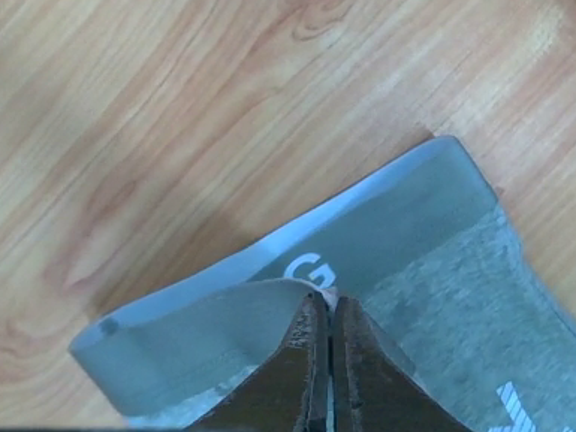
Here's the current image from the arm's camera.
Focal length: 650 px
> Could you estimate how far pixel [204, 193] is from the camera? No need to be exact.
Around 0.25 m.
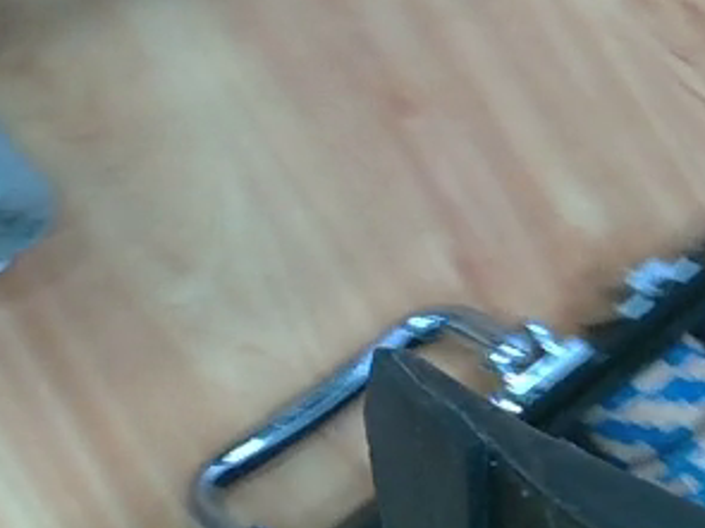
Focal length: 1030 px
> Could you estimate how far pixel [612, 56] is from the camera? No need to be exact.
Around 0.36 m.
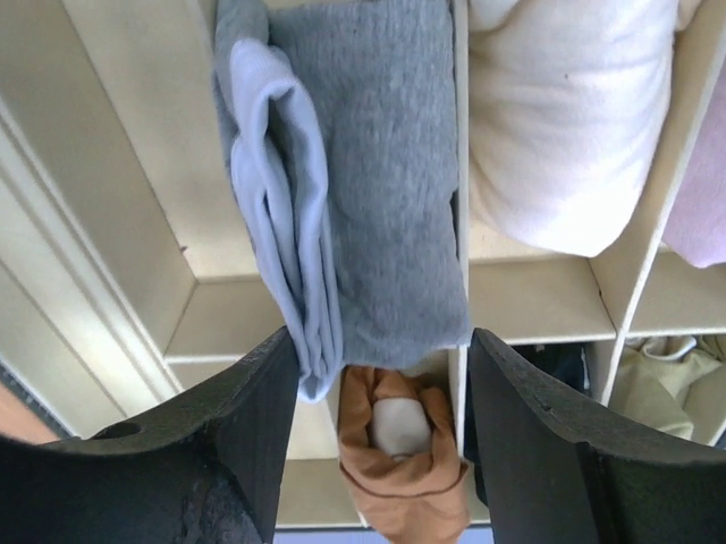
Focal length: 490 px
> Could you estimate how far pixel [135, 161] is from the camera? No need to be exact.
Around 0.18 m.
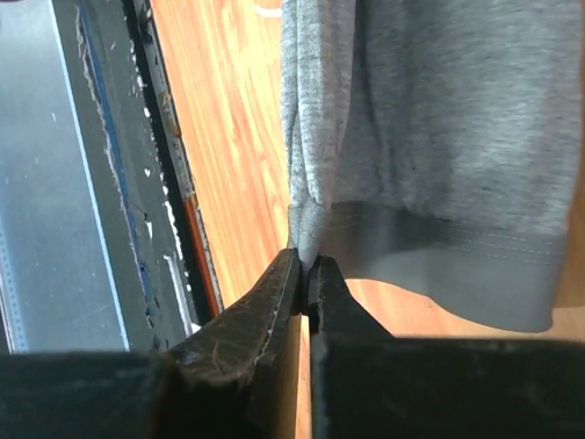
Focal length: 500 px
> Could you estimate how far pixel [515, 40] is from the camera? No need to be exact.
Around 0.15 m.
